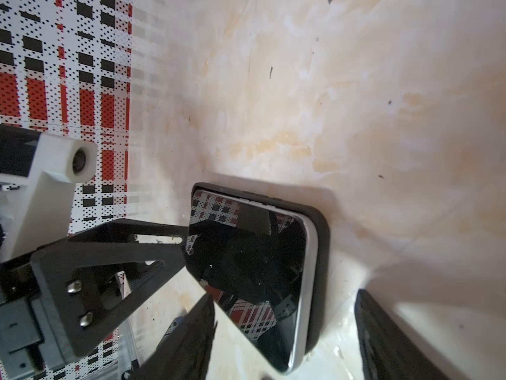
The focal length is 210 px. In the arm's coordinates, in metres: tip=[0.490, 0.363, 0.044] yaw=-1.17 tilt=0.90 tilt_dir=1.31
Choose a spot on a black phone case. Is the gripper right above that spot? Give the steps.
Black phone case: pixel (309, 211)
Spot straight below the gripper: (300, 296)
Offset right in the picture ≈ 0.002 m
Offset up in the picture ≈ 0.038 m
Picture right, in the arm's axes = (cos(yaw), sin(yaw)) = (cos(-1.17), sin(-1.17)) = (0.390, -0.921)
Picture up, in the arm's axes = (-sin(yaw), cos(yaw)) = (0.921, 0.390)
Move = offset right × picture right + offset up × picture up = 0.002 × (0.390, -0.921) + 0.038 × (0.921, 0.390) = (0.036, 0.013) m
Target = tip + move = (0.490, 0.363) + (0.036, 0.013) = (0.526, 0.376) m
Distance to move = √(0.036² + 0.013²) = 0.038 m
Lined up (within 0.02 m)? 0.038 ≥ 0.02, so no
